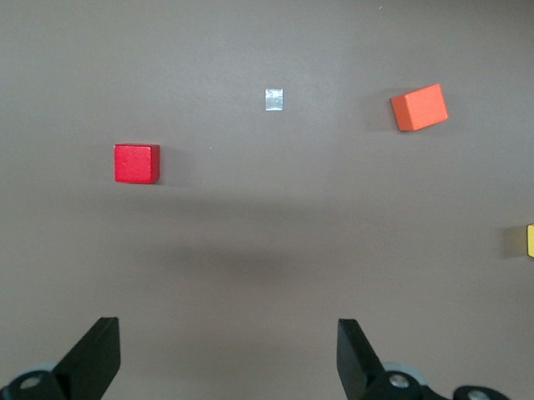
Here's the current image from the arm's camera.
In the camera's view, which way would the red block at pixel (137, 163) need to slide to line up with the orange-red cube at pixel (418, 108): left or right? right
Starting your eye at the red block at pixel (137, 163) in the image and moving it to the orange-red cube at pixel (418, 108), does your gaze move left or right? right
